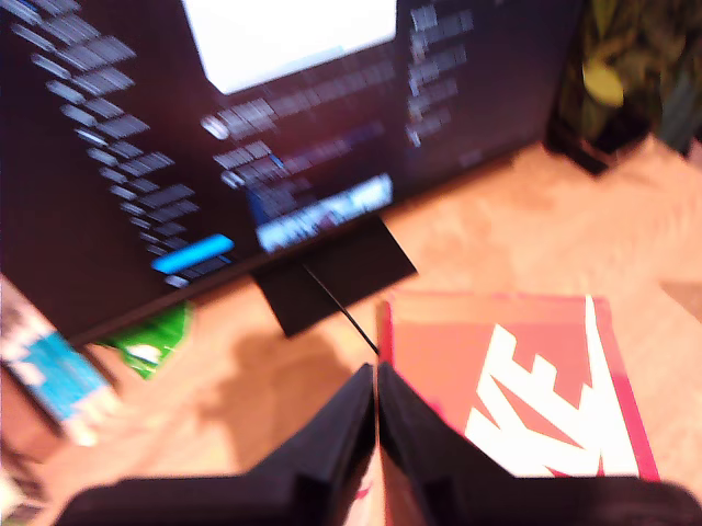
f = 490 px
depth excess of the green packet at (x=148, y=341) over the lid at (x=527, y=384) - 0.12 metres
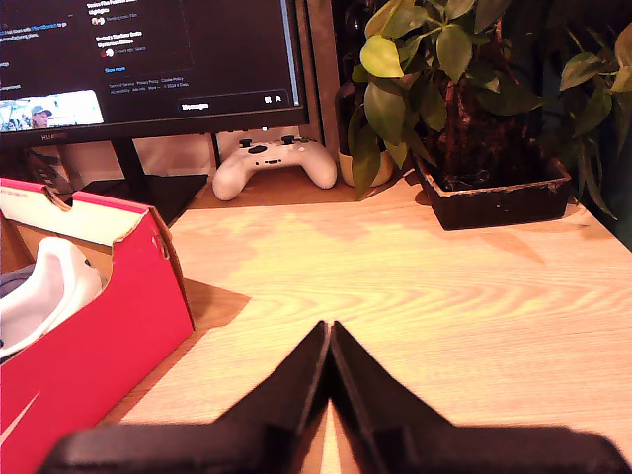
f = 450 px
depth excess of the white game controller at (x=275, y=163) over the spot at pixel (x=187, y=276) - 0.15 metres
